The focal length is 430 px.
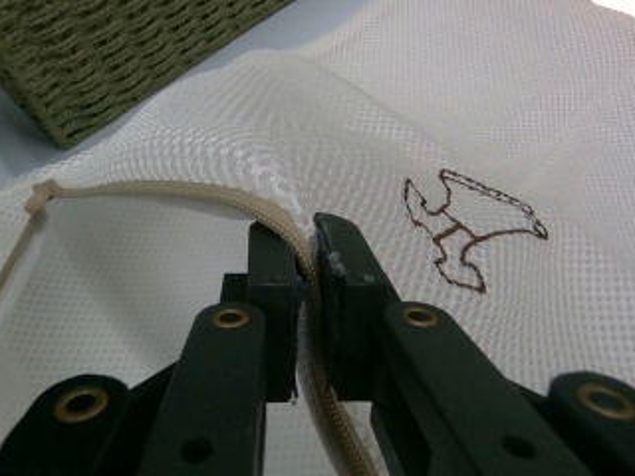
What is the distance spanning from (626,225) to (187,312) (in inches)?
9.15

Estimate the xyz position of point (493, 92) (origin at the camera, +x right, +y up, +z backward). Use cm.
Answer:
(11.4, 9.5, -29.3)

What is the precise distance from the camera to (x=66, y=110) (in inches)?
10.09

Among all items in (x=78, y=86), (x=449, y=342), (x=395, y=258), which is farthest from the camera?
(x=78, y=86)

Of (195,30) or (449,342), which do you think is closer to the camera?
(449,342)

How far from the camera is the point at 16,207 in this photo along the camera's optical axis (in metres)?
0.154

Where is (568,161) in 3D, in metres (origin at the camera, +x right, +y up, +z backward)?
(0.146, 0.045, -0.267)

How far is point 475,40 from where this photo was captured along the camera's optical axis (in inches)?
12.19

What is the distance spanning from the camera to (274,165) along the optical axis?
10.8 cm

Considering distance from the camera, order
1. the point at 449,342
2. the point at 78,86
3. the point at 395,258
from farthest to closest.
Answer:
the point at 78,86 > the point at 395,258 > the point at 449,342

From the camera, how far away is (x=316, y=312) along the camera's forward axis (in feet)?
0.302

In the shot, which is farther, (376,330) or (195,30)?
(195,30)

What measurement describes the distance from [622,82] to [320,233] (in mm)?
285

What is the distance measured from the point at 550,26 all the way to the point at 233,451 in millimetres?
350

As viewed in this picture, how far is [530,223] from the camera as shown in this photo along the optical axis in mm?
243

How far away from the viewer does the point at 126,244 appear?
156 mm

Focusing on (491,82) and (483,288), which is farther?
(491,82)

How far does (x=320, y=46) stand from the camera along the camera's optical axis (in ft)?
1.028

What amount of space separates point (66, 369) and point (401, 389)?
5.37 inches

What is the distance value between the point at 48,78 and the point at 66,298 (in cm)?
15.5

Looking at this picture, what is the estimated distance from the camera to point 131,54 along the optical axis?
0.868 feet

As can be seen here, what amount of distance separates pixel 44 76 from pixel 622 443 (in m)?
0.287

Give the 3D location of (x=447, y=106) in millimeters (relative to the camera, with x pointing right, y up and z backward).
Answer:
(83, 85, -288)
